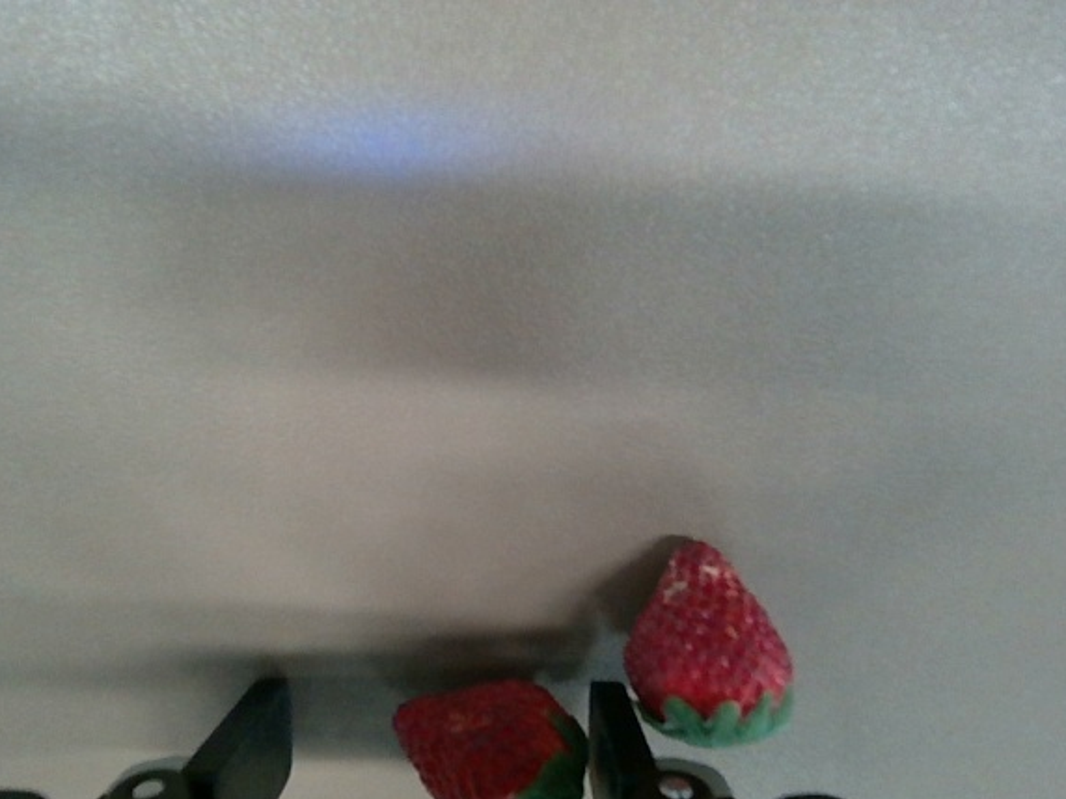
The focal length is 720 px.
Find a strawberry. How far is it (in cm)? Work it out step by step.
Location: (498, 755)
Opposite edges: (423, 785), (585, 751)
Size in pixels = sqrt((585 - 423)**2 + (785 - 751)**2) = 166 px
Actual size ~ 3.1 cm
Distance from the camera = focal length * actual size / size in pixels = 720 * 3.1 / 166 = 13.4 cm
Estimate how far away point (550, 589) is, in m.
0.144
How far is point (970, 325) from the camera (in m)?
0.129
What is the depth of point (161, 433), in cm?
12.4
